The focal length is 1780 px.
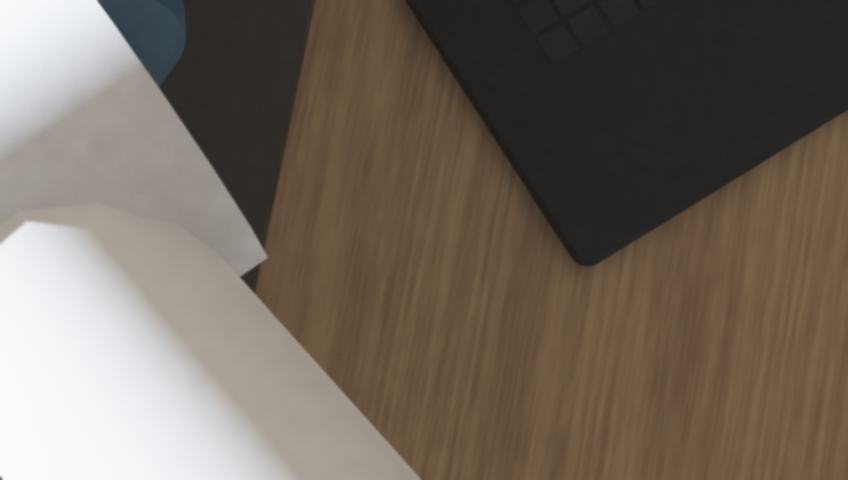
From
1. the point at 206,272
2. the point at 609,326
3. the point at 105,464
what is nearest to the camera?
the point at 105,464

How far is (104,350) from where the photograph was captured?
325mm

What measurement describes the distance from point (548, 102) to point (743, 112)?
0.101m

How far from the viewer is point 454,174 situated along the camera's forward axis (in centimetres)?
93.0

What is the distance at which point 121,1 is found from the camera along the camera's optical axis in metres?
0.485

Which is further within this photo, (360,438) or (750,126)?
(750,126)

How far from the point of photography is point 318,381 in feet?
1.096

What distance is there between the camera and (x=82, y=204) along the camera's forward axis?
347 mm

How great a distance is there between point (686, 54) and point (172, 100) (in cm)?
29.6

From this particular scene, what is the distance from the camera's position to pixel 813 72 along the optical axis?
3.048 feet

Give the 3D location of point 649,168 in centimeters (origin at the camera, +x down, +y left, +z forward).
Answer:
(-3.7, -11.6, 91.9)

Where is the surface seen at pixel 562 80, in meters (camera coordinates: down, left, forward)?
(-0.083, -0.072, 0.928)

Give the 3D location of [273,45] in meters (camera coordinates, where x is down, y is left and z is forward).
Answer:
(-0.153, 0.118, 1.402)

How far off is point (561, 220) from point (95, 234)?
587 mm

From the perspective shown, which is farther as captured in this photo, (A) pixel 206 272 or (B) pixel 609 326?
(B) pixel 609 326

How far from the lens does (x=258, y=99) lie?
54.09 inches

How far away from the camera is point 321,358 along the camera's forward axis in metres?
0.911

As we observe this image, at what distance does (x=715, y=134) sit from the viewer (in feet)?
3.026

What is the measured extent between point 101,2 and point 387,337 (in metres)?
0.449

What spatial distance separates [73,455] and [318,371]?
5.0cm

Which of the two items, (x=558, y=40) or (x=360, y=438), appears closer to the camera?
(x=360, y=438)

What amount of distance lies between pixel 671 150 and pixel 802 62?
0.276 feet

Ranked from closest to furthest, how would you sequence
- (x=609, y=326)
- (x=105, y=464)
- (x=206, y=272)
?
(x=105, y=464), (x=206, y=272), (x=609, y=326)
